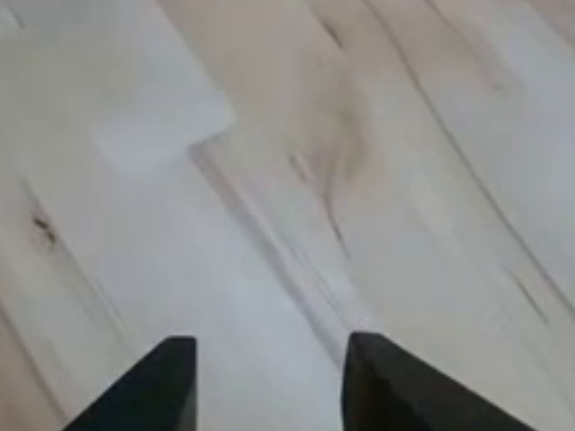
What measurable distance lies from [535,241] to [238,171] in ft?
0.317

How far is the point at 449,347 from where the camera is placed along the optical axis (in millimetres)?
258

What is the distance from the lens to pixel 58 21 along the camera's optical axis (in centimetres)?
28.8

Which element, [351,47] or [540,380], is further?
[351,47]

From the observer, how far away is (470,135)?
0.932ft

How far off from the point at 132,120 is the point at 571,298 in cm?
15.1

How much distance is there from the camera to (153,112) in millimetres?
279

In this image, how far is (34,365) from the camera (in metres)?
0.246

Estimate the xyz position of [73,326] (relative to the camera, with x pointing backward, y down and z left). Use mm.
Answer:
(-251, 34, 67)

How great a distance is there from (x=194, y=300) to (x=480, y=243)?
92mm

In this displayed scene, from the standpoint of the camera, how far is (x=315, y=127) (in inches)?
11.06

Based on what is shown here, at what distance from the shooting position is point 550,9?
11.93 inches

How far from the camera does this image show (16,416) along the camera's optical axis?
240 mm

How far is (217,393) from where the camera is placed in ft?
0.813

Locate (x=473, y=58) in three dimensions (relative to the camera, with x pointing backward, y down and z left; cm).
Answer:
(-29.4, -5.4, -6.2)

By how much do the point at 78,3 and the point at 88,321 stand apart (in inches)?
4.56

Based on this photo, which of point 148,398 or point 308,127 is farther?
point 308,127

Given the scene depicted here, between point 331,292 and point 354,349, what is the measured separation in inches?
6.27

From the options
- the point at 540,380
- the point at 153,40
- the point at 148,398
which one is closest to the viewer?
the point at 148,398

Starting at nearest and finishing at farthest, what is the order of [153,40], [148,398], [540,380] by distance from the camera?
1. [148,398]
2. [540,380]
3. [153,40]

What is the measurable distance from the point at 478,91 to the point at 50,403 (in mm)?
173

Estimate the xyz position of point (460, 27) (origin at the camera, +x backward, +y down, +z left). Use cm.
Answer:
(-29.8, -6.5, -5.9)
